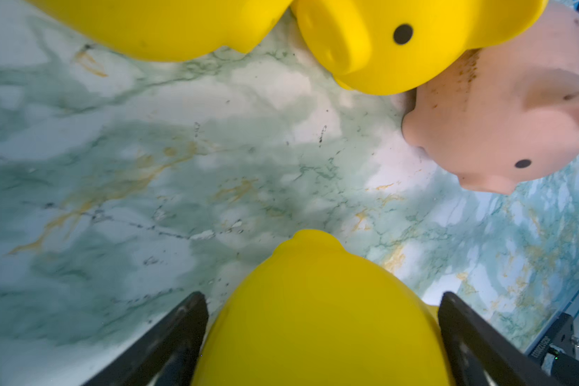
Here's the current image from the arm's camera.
The distance from the fingertips to the pale pink plastic pig-shaped bank at pixel x=515, y=108 is 13.7cm.
Relative to where the gripper currently aims, the yellow pig at pixel x=387, y=27 lies 2.8cm right and 9.3cm up.
In the pointing direction, the distance still to close between the jaws and the yellow pig at pixel x=387, y=27 is 4.7cm.
